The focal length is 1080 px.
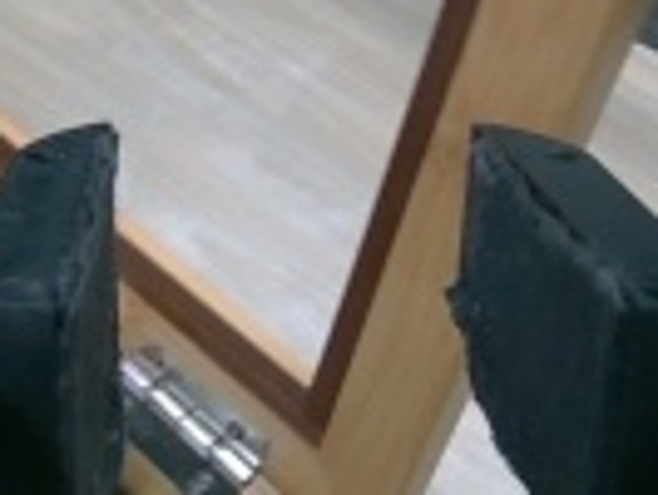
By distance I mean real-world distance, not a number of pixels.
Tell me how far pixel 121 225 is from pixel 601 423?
0.564 feet

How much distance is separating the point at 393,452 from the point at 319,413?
1.7 cm

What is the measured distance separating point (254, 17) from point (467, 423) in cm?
15.9

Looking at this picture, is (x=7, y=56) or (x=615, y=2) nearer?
(x=615, y=2)

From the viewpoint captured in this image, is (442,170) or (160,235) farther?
(160,235)

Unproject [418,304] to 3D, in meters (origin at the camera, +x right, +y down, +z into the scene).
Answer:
(0.014, 0.009, 0.177)

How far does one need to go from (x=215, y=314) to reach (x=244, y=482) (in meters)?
0.034

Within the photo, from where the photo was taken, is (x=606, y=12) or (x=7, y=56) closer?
(x=606, y=12)

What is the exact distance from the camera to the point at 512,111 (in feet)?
0.497

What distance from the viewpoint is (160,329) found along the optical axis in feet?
0.739

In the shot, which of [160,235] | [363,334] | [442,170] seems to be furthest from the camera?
[160,235]

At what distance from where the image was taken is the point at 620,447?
74 mm

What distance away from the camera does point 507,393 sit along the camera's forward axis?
90 mm

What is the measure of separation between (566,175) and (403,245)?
88mm

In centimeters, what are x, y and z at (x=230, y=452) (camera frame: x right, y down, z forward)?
(-2.1, 4.1, 22.2)

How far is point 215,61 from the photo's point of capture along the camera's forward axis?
0.657 ft

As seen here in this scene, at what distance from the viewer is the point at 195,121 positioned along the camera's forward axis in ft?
0.687

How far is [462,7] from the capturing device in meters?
0.150

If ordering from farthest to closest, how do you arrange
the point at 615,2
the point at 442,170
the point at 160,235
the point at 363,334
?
the point at 160,235 → the point at 363,334 → the point at 442,170 → the point at 615,2

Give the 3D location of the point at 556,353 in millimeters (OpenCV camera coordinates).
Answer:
(16, 7, 79)

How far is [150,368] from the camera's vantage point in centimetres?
23.0

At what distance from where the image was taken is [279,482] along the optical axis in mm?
218
